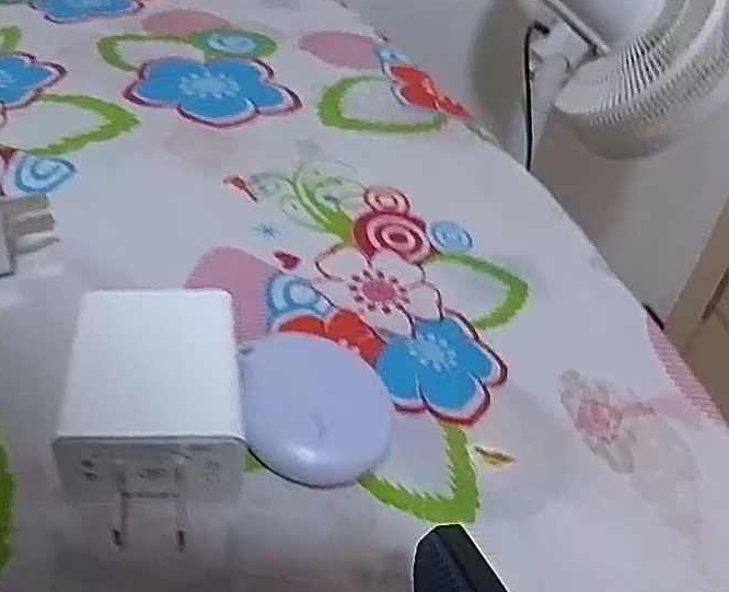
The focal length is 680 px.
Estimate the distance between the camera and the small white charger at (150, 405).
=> 5.1 inches.
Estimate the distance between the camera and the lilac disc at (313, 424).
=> 6.2 inches.
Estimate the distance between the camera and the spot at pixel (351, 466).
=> 6.0 inches.
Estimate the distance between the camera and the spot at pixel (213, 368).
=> 5.5 inches.
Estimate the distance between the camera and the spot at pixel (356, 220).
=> 9.3 inches.
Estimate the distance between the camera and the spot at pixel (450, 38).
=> 31.0 inches.
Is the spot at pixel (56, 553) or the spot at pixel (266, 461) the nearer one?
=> The spot at pixel (56, 553).
